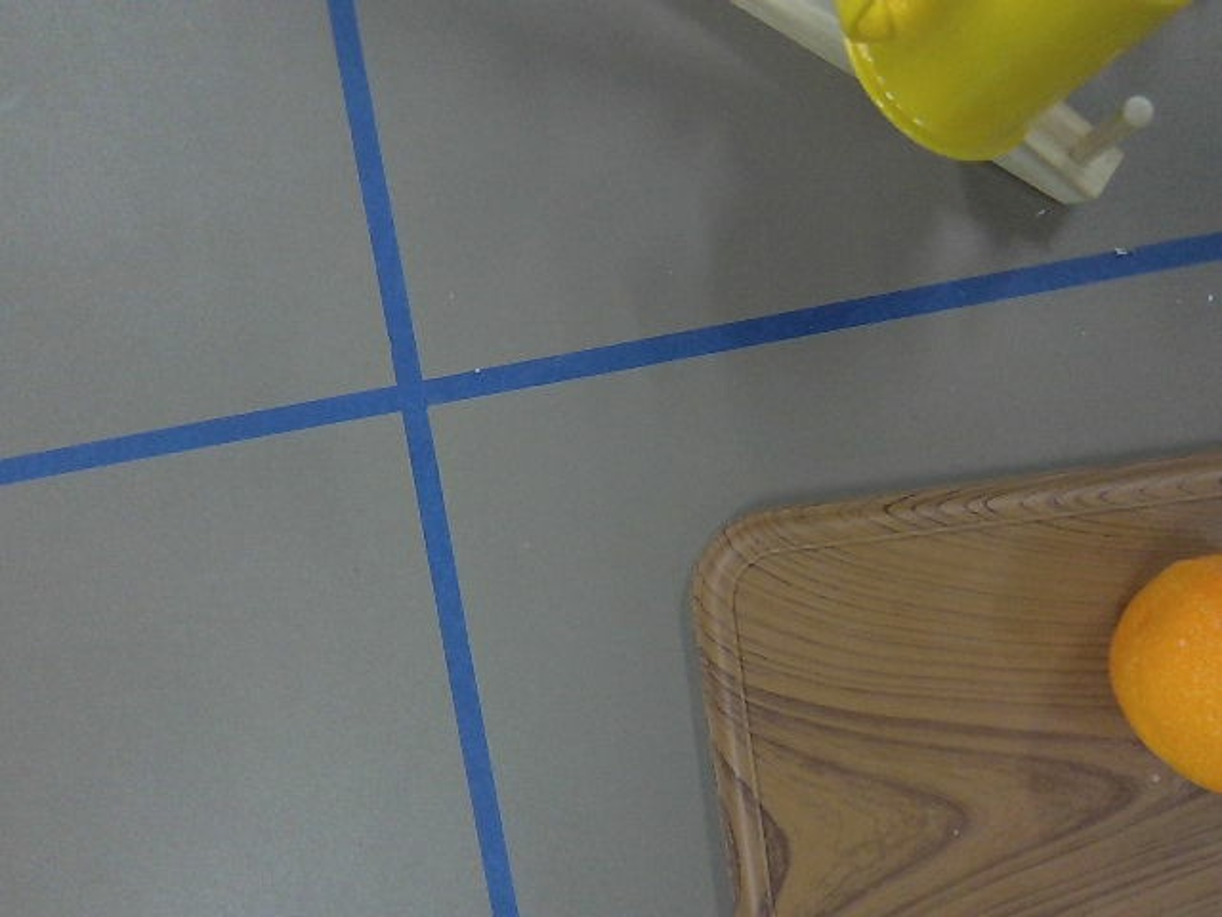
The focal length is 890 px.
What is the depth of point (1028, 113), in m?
0.253
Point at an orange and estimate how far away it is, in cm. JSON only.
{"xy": [1165, 660], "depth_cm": 26.8}
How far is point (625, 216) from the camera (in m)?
0.332
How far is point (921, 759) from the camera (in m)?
0.317
